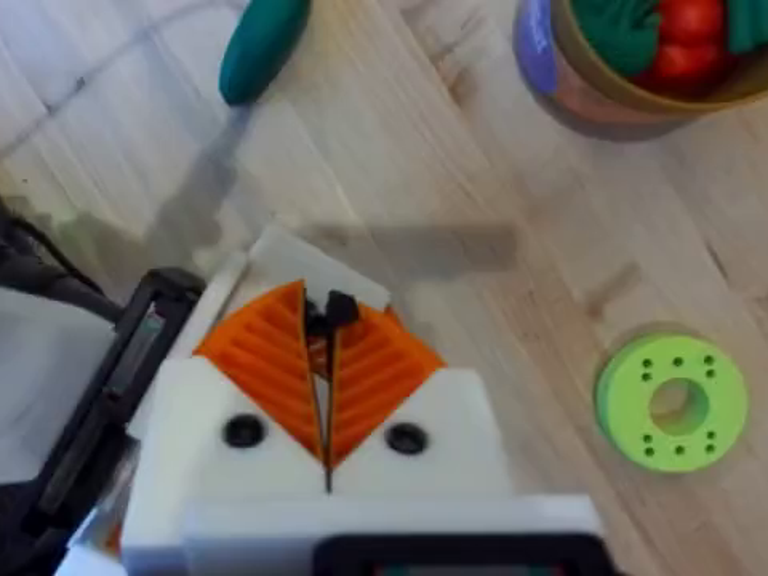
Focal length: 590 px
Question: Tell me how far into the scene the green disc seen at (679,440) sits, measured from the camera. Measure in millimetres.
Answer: From the viewpoint of this photo, the green disc seen at (679,440) is 369 millimetres away.

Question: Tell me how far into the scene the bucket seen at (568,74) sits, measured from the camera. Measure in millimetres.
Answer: From the viewpoint of this photo, the bucket seen at (568,74) is 311 millimetres away.

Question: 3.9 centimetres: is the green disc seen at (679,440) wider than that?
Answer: Yes.

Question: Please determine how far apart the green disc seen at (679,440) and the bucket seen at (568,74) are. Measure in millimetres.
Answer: In the real scene, the green disc seen at (679,440) and the bucket seen at (568,74) are separated by 239 millimetres, point to point.

